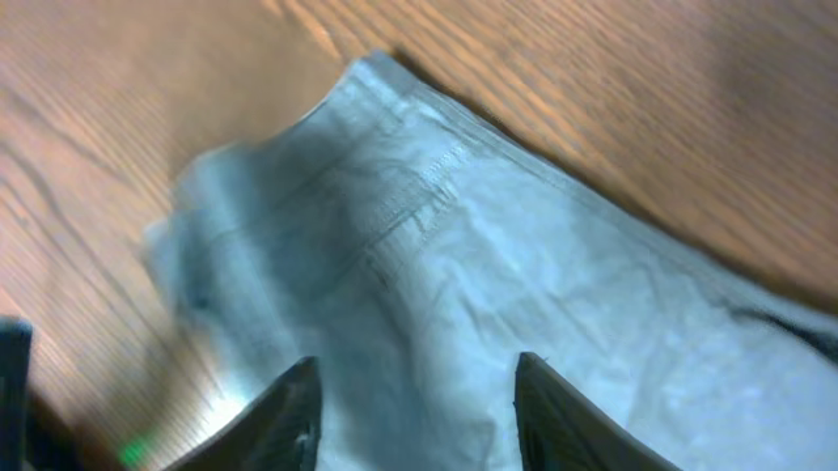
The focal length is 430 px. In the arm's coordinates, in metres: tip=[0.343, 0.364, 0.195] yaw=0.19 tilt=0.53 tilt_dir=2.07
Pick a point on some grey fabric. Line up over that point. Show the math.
Grey fabric: pixel (380, 244)
Going straight down, the gripper lands at: (467, 306)
Gap right in the image ~ -0.060 m
Gap up in the image ~ 0.042 m
Image right, in the arm's axes = (cos(yaw), sin(yaw)) = (cos(0.19), sin(0.19)) = (0.982, 0.189)
Image up, in the arm's axes = (-sin(yaw), cos(yaw)) = (-0.189, 0.982)
Move = gap right * image right + gap up * image up = -0.060 * (0.982, 0.189) + 0.042 * (-0.189, 0.982) = (-0.067, 0.030) m
New position = tip + move = (0.343, 0.364) + (-0.067, 0.030) = (0.276, 0.394) m
Length of the move = sqrt((-0.067)**2 + 0.030**2) = 0.073 m
Lined up to begin with (within 0.02 m)? 0.073 >= 0.02, so no
